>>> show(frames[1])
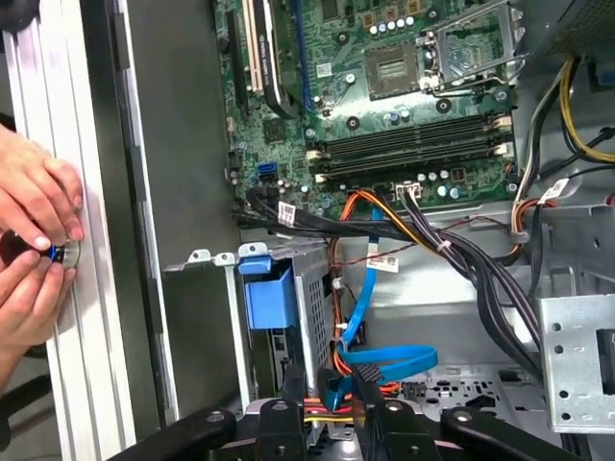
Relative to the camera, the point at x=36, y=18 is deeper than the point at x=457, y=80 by 14.5 cm.
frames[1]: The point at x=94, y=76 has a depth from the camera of 21.5 cm.
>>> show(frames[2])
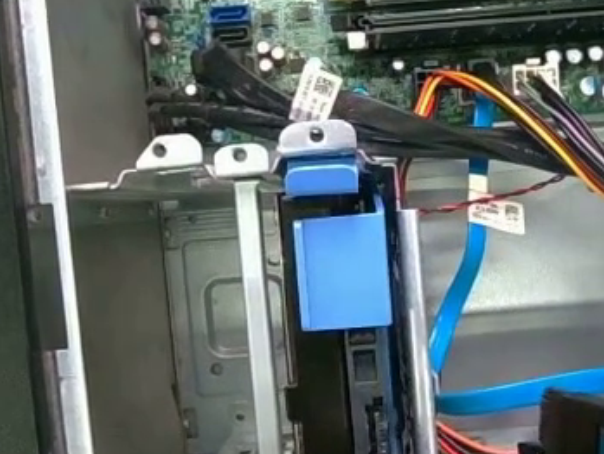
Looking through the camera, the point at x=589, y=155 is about 23.6 cm away.
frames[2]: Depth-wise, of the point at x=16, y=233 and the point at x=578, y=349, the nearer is the point at x=16, y=233.
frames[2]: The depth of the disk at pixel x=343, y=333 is 16.4 cm.
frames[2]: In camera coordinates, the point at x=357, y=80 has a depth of 29.6 cm.
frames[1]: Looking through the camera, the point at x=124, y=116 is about 21.5 cm away.
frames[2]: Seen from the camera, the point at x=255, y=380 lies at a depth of 16.4 cm.
